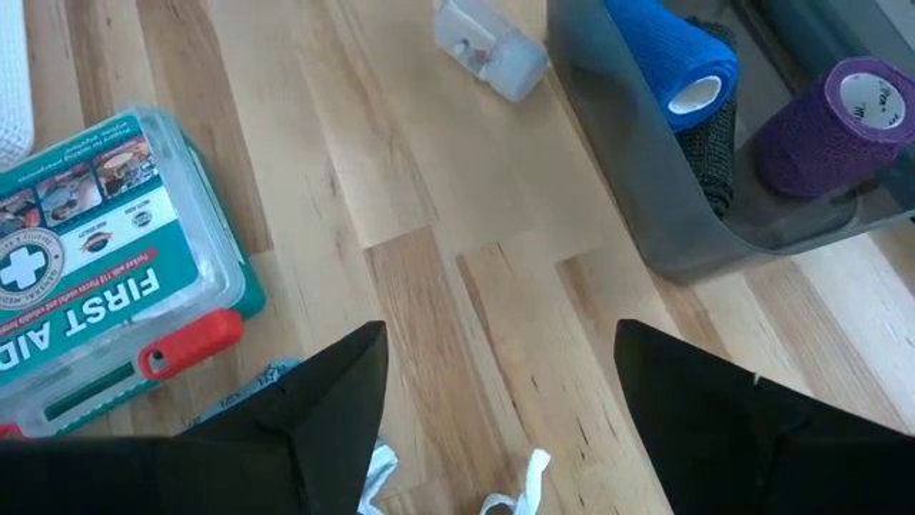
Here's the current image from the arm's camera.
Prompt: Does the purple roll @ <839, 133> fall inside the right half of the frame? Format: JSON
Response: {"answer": "yes"}

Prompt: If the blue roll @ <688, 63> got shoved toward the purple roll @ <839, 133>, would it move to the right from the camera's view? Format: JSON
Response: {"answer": "yes"}

